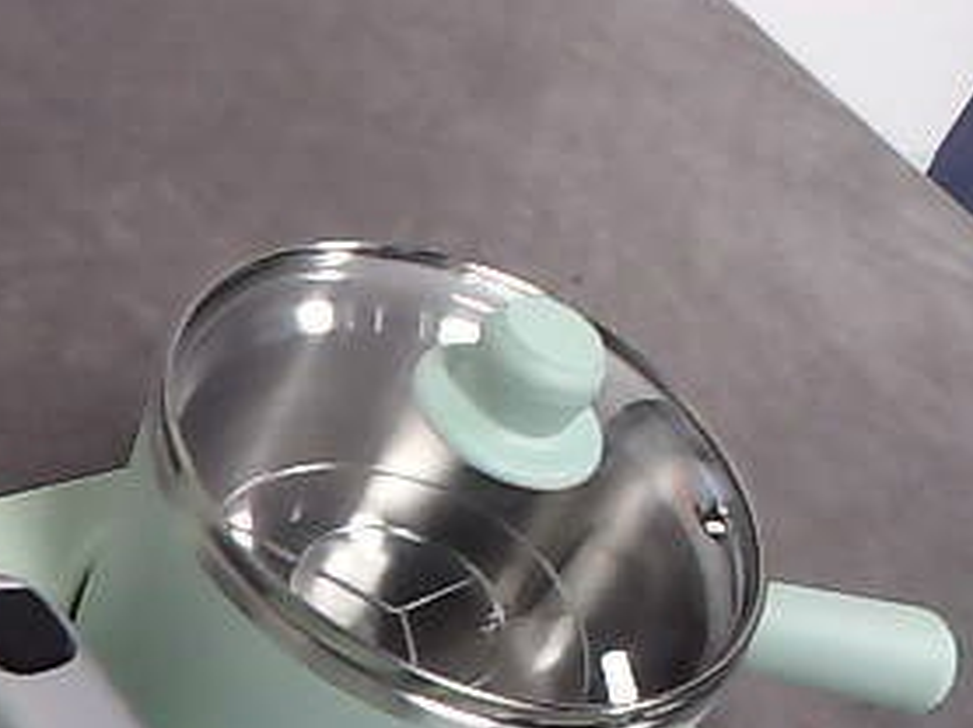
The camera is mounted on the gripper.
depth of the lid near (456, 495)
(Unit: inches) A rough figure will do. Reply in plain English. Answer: The z-distance from the camera to the lid near (456, 495) is 15 in.
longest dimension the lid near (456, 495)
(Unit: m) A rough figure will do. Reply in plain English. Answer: The longest measurement of the lid near (456, 495) is around 0.15 m.
